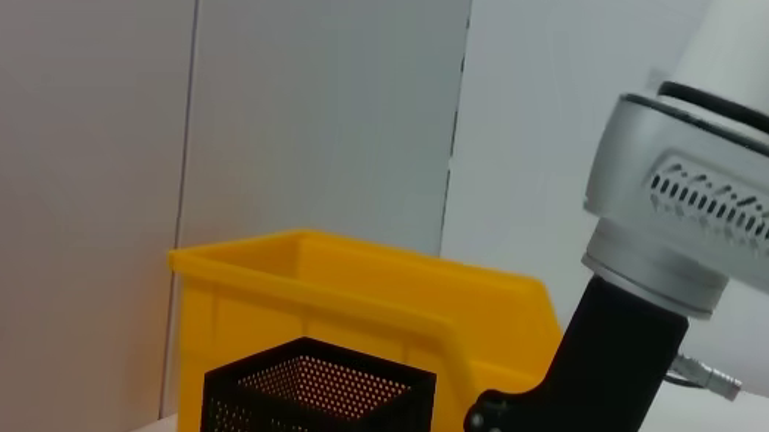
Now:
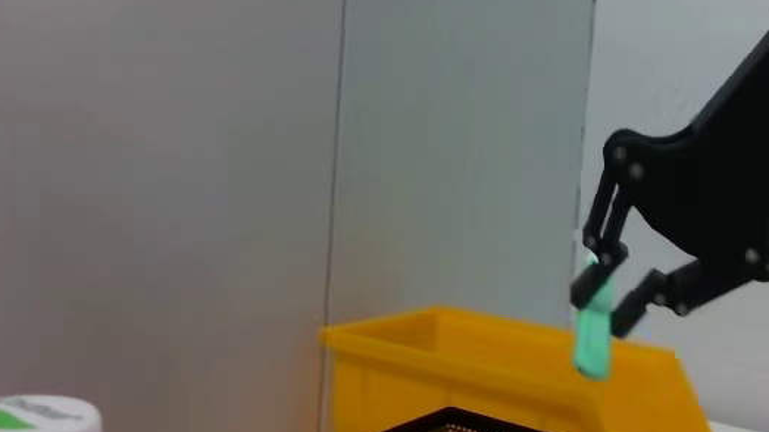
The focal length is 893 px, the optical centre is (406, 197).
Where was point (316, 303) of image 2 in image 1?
[165, 222]
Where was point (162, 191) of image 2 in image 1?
out of view
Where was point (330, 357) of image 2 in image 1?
[179, 281]
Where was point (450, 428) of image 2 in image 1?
[304, 360]
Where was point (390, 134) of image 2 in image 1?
[254, 40]
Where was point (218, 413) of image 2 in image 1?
[46, 340]
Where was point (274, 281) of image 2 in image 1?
[115, 196]
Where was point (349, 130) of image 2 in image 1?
[207, 32]
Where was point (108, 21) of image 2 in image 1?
out of view
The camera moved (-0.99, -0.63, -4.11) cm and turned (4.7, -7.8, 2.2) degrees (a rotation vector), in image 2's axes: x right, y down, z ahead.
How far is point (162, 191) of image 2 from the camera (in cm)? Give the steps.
Same point in image 1: out of view, so can't triangulate
Depth by eye ≈ 49.2 cm
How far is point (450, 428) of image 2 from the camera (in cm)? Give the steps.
Same point in image 1: (304, 360)
Lens distortion: small
Corrected for the turn = (304, 360) rotated by (-4.7, 7.8, -2.2) degrees = (433, 437)
Parallax in x = 433 - 450 = -17 px
Pixels from centre = 433 - 406 = 27 px
Depth = (focal length × move right - pixels from centre × move ahead) / parallax = (893 × (-0.99) - 27 × (-4.11)) / (-17) = (-884.07 - (-110.97)) / (-17) = -773.1 / (-17) = 45.5 cm
